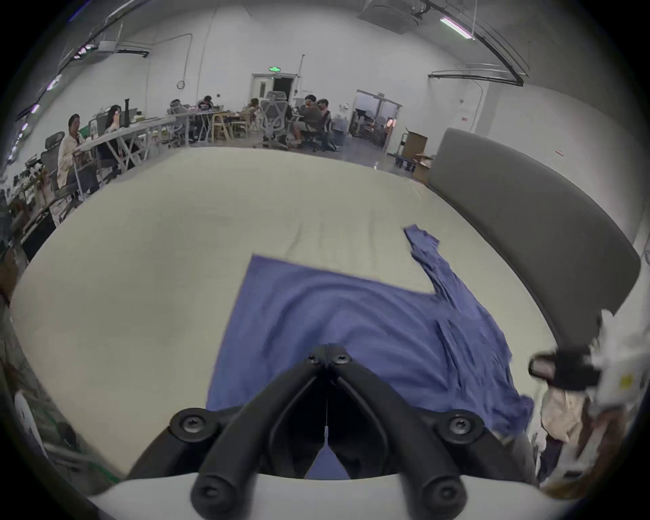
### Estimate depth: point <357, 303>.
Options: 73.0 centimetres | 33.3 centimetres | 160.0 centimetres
33.3 centimetres

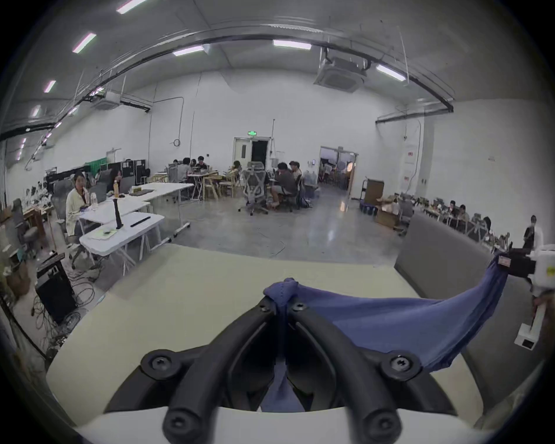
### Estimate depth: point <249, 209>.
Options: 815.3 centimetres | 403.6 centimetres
403.6 centimetres

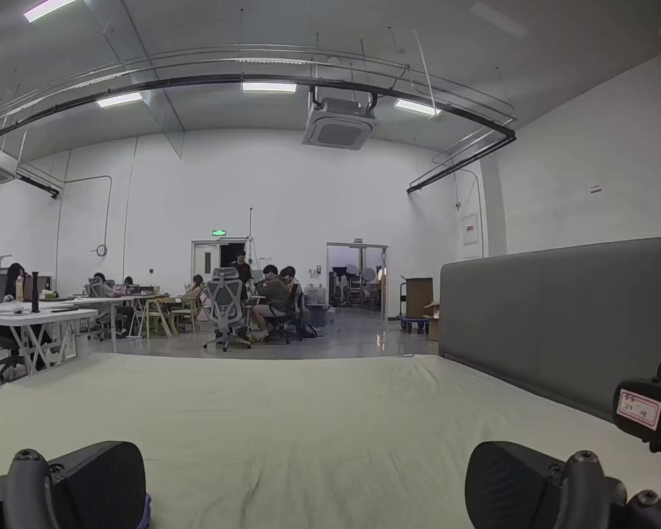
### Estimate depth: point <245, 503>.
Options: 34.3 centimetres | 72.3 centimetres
34.3 centimetres

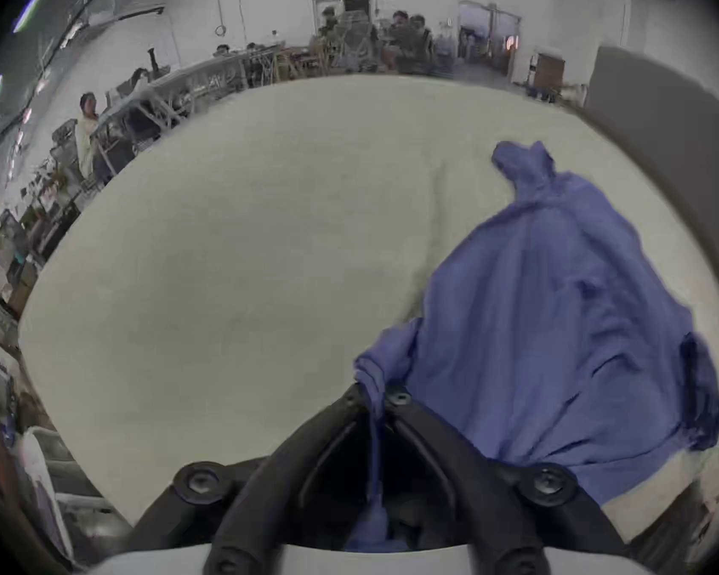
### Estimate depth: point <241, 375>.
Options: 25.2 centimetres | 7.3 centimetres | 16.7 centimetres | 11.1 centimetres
16.7 centimetres

